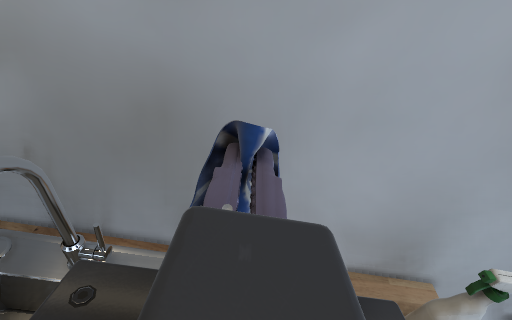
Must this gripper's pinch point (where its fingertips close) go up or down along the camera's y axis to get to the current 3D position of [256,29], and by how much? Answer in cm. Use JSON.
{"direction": "up", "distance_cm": 16.3}

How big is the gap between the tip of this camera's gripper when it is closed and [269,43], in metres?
0.214

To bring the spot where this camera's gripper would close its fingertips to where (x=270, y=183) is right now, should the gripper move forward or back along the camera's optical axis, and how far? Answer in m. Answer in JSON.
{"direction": "back", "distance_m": 0.045}

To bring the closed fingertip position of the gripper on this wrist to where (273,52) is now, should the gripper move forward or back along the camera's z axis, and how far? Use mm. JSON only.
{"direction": "forward", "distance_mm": 158}

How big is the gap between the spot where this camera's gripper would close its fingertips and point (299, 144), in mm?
261

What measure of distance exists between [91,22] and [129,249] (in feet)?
1.638

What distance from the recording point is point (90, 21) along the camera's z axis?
0.314 m

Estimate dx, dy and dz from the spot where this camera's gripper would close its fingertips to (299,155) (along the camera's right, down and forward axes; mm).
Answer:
(82, -5, 263)

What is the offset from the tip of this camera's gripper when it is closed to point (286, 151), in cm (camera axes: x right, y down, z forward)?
(5.8, -1.2, 25.9)

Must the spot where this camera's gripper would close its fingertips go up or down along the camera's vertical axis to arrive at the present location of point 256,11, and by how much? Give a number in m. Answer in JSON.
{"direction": "up", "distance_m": 0.178}

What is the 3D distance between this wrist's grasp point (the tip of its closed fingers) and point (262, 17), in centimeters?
21.8

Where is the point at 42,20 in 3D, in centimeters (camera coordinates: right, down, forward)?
(-27.6, -18.0, 31.7)

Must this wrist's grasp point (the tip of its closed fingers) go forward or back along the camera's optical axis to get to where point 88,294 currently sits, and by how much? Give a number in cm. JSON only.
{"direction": "back", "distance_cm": 11.8}

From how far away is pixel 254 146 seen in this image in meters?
0.135

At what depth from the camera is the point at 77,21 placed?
315mm

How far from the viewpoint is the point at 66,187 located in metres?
0.516

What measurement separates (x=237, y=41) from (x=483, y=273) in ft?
1.811

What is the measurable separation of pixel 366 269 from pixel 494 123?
457mm

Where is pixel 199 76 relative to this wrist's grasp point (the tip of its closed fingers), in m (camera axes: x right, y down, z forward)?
(-0.076, -0.118, 0.183)

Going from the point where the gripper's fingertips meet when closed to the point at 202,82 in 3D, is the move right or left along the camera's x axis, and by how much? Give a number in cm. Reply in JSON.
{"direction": "left", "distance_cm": 7.3}
